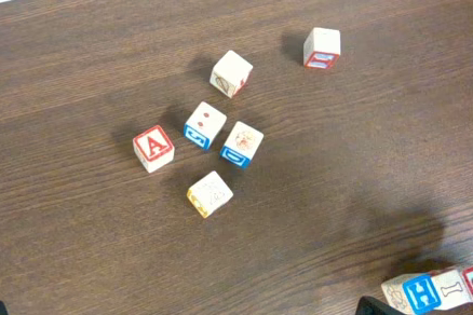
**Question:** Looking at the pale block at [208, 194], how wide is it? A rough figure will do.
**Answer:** ~4 cm

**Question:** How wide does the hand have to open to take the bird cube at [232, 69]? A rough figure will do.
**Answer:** ~4 cm

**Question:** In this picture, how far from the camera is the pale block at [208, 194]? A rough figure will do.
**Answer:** ~33 cm

